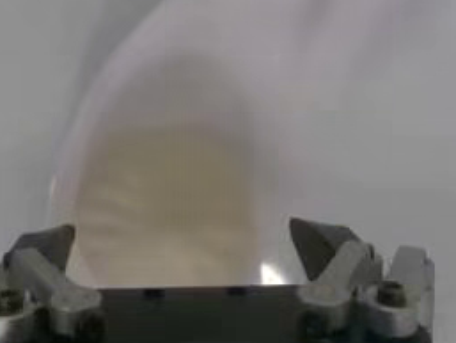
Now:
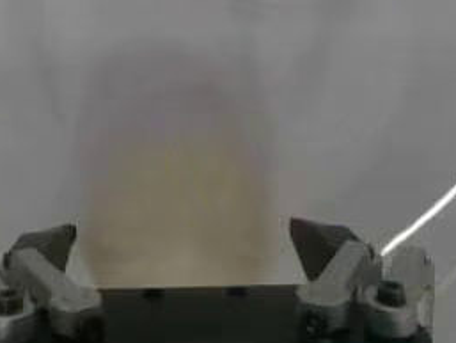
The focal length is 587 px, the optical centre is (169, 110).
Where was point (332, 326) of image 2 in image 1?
on the gripper
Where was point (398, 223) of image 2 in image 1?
out of view
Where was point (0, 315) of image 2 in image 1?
on the gripper
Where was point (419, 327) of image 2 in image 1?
on the gripper
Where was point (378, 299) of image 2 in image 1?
on the gripper
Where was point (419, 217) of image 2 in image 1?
out of view
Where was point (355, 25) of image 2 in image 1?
out of view
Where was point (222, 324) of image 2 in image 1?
on the gripper
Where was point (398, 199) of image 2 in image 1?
out of view
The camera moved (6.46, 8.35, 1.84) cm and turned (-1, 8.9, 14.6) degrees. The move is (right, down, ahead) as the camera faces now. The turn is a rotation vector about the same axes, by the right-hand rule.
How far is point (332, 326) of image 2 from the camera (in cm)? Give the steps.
Match in image 1: it moves with the camera, so can't triangulate
Depth by eye ~ 14.7 cm
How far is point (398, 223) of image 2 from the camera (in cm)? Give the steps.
Match in image 1: out of view, so can't triangulate
Depth by eye ~ 26.8 cm
